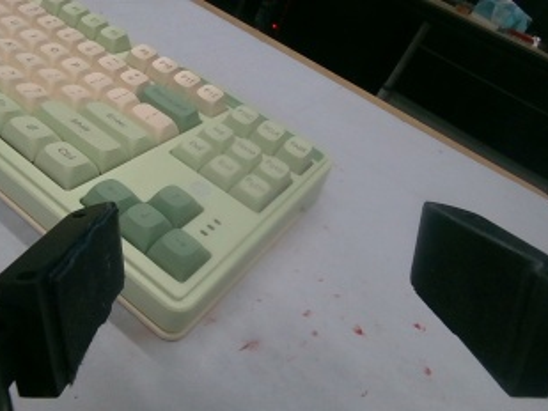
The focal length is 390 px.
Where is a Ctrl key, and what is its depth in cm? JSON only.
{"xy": [61, 162], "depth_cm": 16.5}
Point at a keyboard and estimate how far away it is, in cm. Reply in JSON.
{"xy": [84, 123], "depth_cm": 18.9}
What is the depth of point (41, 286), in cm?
6.3
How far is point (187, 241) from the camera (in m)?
0.156
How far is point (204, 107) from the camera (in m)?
0.234
